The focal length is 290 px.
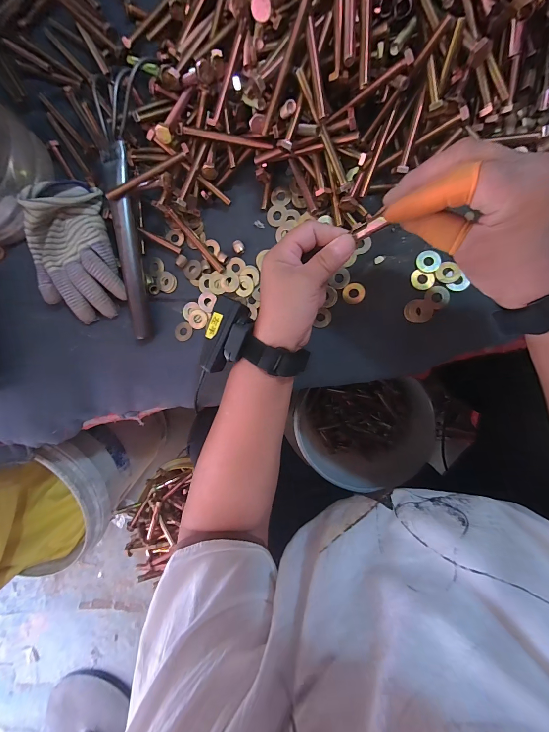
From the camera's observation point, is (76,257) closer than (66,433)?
Yes

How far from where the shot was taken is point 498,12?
0.814 ft

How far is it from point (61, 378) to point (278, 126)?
1.304ft

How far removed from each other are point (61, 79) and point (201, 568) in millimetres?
593

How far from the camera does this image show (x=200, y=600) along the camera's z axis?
242 mm

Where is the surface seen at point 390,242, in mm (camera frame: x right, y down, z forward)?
(129, -137, 327)

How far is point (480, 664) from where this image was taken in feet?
0.551

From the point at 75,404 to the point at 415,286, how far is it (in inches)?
17.69

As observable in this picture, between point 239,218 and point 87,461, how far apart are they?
0.524 meters

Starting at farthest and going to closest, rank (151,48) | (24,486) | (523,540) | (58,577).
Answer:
(58,577) → (24,486) → (151,48) → (523,540)

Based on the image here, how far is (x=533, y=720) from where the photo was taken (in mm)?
146

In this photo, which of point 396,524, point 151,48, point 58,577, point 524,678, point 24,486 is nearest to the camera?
point 524,678

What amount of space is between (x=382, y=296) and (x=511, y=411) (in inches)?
12.37

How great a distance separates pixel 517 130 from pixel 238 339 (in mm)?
350

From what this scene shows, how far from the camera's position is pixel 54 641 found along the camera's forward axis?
102.3 centimetres

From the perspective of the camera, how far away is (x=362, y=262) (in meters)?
0.334

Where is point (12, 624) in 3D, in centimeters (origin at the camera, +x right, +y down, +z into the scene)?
(-92.4, 91.0, 103.5)

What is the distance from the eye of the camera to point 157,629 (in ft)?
0.810

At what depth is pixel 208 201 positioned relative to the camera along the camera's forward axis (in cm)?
35.6

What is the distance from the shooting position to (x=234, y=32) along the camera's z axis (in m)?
0.291

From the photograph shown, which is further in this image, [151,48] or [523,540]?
[151,48]

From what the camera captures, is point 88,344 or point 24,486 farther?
point 24,486

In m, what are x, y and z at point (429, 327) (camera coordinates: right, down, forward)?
(0.169, -0.042, 0.321)
